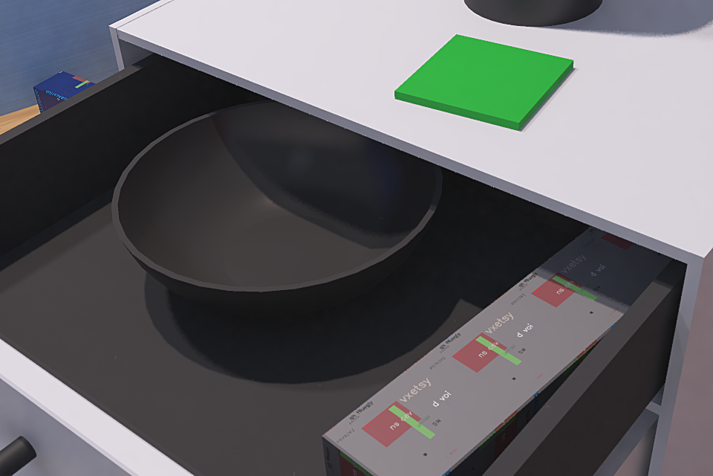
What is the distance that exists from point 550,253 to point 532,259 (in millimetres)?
11

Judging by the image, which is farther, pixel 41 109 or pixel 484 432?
pixel 41 109

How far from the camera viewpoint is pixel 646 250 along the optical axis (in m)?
0.45

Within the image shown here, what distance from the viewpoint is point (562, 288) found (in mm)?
433

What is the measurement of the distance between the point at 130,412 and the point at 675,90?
0.940 feet

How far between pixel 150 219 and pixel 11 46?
714 millimetres

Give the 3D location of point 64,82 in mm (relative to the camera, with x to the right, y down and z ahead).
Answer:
(-326, -173, 1134)

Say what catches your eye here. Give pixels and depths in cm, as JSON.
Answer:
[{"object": "bowl", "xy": [272, 210], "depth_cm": 54.3}]

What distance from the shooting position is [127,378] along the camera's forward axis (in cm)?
45.7

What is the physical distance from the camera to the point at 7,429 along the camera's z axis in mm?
387

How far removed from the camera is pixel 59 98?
1111 millimetres

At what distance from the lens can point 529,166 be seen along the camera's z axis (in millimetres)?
428

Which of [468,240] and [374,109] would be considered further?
[468,240]

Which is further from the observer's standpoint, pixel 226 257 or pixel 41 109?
pixel 41 109

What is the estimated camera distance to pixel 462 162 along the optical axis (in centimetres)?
43.3

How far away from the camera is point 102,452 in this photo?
0.33m

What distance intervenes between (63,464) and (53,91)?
82.7 cm

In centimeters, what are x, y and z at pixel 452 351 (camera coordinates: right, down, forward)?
(3.9, 4.5, 40.7)
